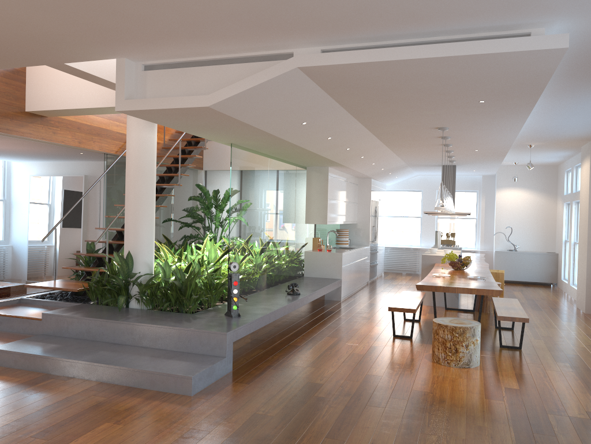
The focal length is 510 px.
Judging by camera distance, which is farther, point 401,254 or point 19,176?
point 401,254

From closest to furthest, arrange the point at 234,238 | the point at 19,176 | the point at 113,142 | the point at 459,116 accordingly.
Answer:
the point at 459,116
the point at 234,238
the point at 113,142
the point at 19,176

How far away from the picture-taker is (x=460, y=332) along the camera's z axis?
4.92 m

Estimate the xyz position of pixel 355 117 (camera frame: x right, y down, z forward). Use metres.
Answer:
(0.67, -1.15, 5.67)

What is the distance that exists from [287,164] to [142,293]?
331cm

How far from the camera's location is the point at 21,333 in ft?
17.4

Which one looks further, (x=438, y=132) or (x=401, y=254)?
(x=401, y=254)

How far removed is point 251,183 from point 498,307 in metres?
3.40

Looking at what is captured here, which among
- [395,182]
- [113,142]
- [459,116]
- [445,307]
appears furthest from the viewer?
[395,182]

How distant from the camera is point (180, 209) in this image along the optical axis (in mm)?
9593

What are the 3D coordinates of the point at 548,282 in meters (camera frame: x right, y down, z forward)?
(5.81, 1.40, 11.76)

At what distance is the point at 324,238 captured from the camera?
10.1m

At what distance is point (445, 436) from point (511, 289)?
26.3 ft

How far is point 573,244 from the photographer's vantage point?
391 inches

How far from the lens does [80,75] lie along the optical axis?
16.0 ft

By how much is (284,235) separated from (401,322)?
86.3 inches

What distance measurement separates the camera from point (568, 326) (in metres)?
7.03

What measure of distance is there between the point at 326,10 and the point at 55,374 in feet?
12.1

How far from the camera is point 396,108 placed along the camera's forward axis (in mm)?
5166

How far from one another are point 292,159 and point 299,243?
1.61 meters

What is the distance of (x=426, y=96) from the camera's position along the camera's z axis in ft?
15.1

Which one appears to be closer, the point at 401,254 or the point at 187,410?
the point at 187,410

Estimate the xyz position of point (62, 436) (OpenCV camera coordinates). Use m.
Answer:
(-1.47, 1.35, 3.22)
